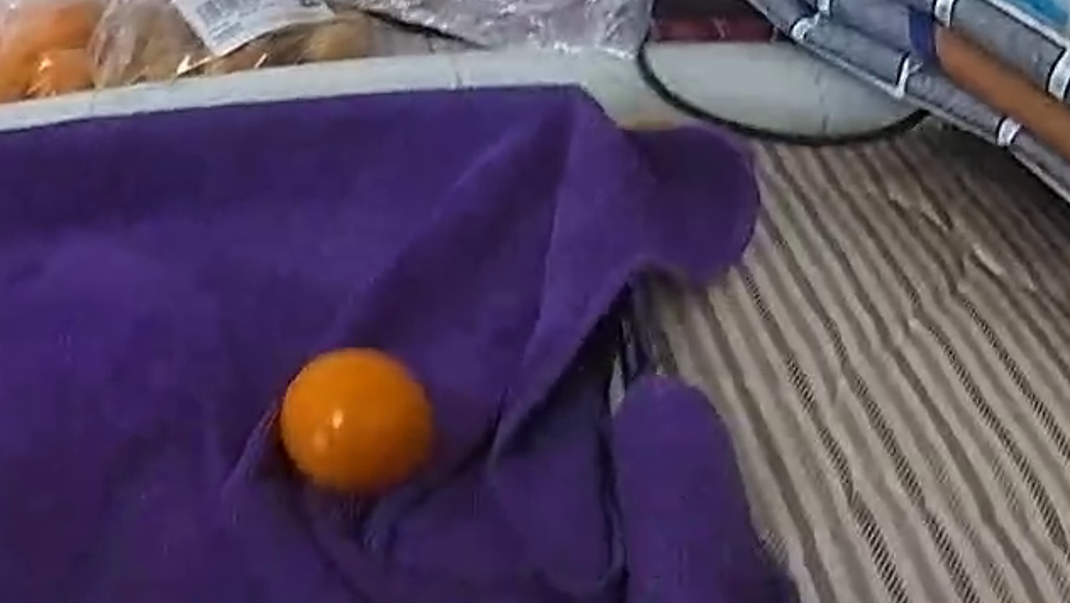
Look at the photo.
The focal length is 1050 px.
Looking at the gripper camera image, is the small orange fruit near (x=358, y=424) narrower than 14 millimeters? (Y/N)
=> N
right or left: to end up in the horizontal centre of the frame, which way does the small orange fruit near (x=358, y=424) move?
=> right
